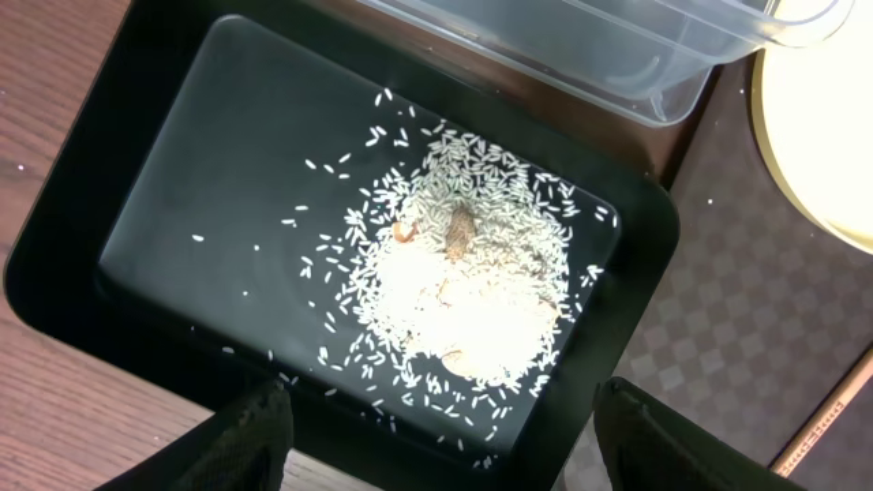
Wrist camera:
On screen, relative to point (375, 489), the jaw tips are higher.
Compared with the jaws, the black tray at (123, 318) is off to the left.
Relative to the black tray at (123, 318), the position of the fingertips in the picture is lower.
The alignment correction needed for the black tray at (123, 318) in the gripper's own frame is 16.8 centimeters left and 6.5 centimeters down.
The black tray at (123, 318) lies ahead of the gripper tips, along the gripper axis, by 12.2 centimeters.
